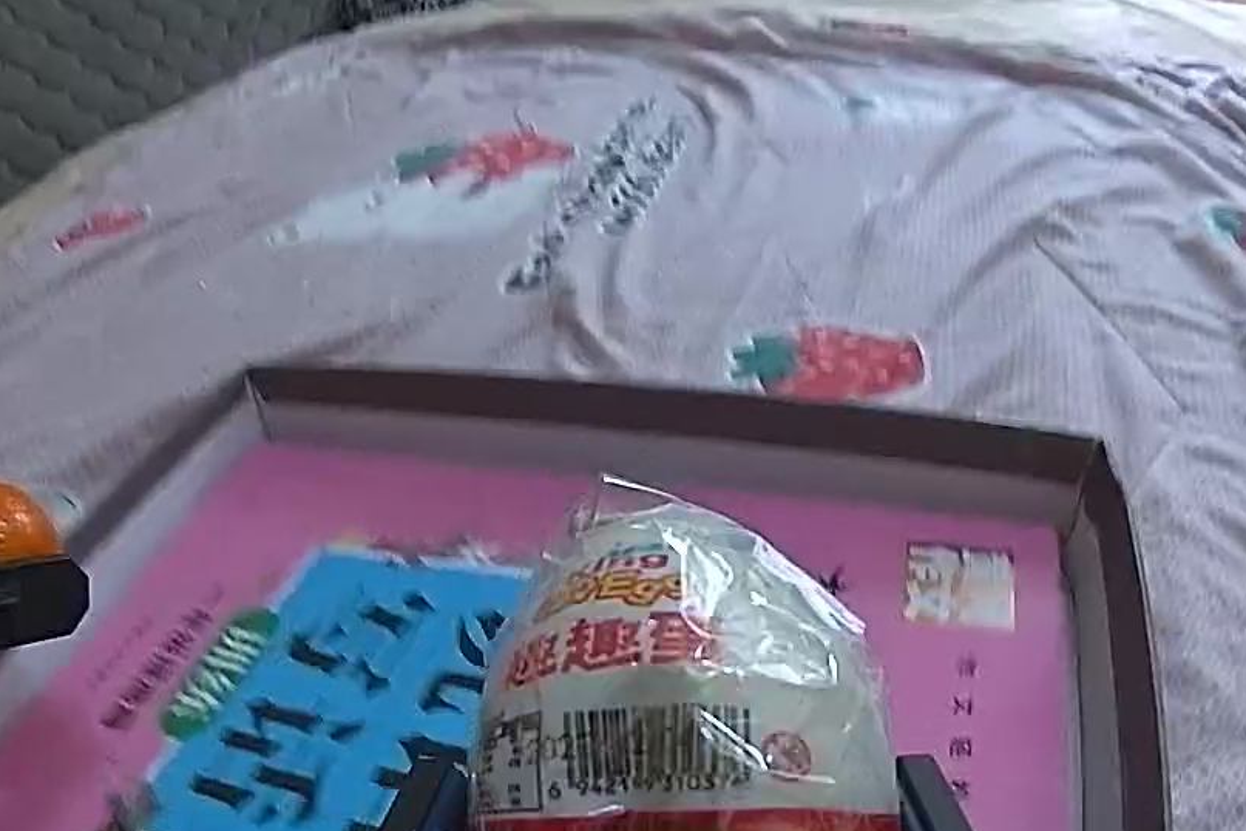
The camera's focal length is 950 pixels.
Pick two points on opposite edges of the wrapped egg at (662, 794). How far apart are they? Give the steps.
Actual size ≈ 4.6 cm
Edge pixels: (472, 791), (895, 799)
Size in the image = sqrt((895 - 472)^2 + (799 - 791)^2) = 423 px
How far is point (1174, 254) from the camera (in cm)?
40.8
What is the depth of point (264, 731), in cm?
23.0
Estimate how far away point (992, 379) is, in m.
0.340
